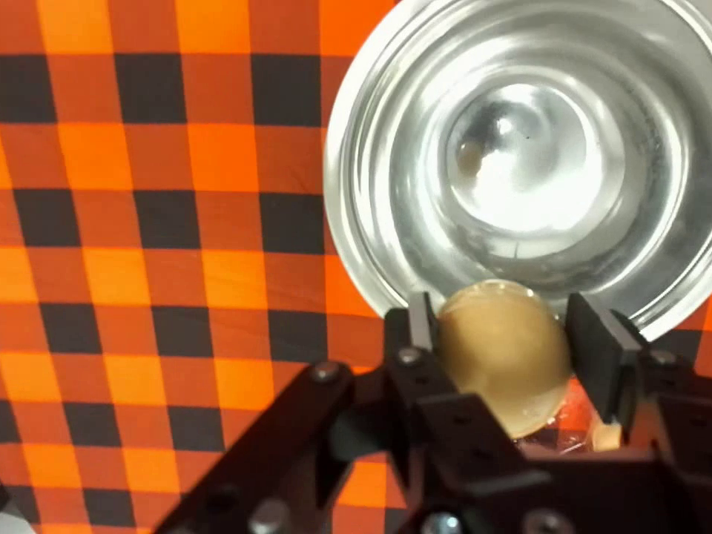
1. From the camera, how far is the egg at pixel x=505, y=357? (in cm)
roughly 14.4 cm
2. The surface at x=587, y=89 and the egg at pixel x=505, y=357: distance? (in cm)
roughly 19.9 cm
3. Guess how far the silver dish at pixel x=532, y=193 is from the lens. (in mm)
roughly 313 mm
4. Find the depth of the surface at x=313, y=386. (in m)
roughly 0.114 m
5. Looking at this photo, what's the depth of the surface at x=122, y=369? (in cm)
roughly 40.8 cm
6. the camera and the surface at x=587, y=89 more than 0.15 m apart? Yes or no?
yes
